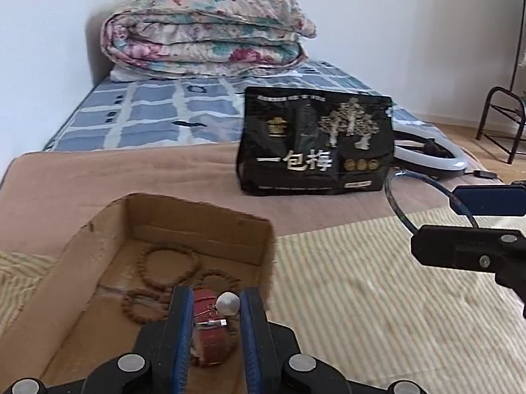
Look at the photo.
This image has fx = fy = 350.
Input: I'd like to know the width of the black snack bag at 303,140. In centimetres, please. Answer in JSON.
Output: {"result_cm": 15}
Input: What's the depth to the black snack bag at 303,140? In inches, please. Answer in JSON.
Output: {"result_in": 18}
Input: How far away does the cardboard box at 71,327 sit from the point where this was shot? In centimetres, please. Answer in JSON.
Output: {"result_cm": 28}
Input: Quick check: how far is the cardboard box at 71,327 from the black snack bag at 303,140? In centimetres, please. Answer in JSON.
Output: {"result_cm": 37}
